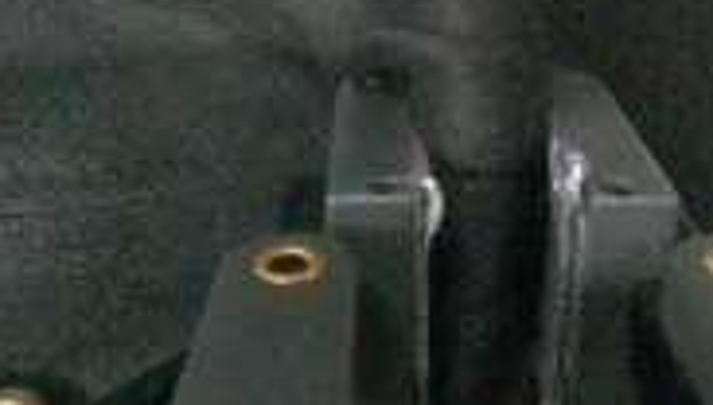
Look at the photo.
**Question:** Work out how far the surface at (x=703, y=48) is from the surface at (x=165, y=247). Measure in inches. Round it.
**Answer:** 4

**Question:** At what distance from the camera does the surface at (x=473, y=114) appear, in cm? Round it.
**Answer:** 9

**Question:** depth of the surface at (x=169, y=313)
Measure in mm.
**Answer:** 157

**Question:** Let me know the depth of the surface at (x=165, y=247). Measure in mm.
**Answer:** 155

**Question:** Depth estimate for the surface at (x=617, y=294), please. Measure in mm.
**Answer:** 82

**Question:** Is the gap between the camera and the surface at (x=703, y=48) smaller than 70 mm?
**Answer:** No.

